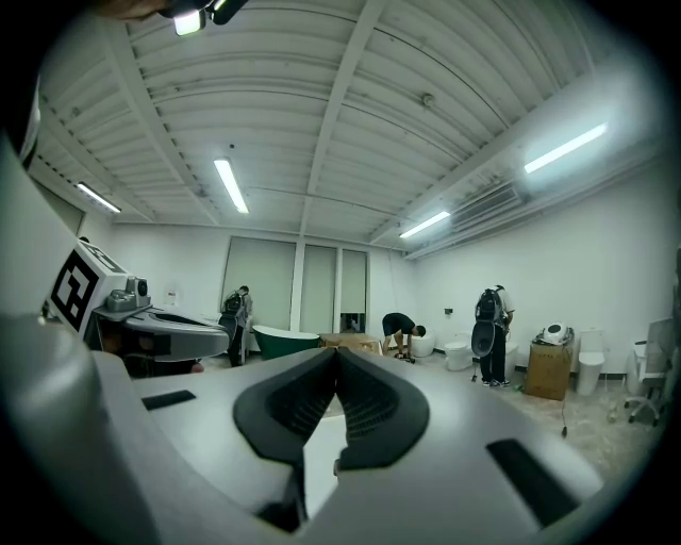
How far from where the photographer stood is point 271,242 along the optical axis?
11.826 ft

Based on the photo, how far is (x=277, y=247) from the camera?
3.619 m

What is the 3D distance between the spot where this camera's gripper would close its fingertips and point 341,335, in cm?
332.5

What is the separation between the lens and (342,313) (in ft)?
12.513

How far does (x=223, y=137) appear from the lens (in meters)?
1.270

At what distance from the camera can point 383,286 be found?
409.8 cm

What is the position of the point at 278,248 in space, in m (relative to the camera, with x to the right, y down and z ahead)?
(-1.493, -0.475, 3.622)

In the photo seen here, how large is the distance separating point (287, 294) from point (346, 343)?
1754 mm

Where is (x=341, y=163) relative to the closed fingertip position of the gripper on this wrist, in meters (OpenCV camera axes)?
(0.000, -1.395, 1.725)

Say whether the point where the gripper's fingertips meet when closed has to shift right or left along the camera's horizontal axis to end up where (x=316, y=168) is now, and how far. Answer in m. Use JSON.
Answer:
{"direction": "left", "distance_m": 0.289}

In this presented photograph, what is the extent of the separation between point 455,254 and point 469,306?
3.812 ft

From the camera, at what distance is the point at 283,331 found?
9.662 feet

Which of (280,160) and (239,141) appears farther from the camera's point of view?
(280,160)

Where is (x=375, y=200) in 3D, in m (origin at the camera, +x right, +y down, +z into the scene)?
(0.572, -1.163, 2.591)

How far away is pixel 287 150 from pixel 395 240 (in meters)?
3.207

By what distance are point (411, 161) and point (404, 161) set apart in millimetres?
81

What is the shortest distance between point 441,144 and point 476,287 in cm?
270.5

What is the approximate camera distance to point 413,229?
111.10 inches

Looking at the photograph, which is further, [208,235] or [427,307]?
[427,307]

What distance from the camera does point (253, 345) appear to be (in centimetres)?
298.3

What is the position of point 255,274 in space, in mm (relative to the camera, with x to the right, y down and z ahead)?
(-1937, 123, 3377)

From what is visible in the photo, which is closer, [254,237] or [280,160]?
[280,160]

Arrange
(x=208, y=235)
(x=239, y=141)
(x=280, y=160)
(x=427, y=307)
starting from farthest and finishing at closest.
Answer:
1. (x=427, y=307)
2. (x=208, y=235)
3. (x=280, y=160)
4. (x=239, y=141)

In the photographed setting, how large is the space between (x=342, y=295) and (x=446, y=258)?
2.681m

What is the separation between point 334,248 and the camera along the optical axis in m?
4.028

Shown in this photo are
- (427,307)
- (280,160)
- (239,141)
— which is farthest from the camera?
(427,307)

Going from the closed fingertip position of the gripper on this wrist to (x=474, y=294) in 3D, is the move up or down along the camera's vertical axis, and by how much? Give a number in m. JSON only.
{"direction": "down", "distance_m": 0.464}
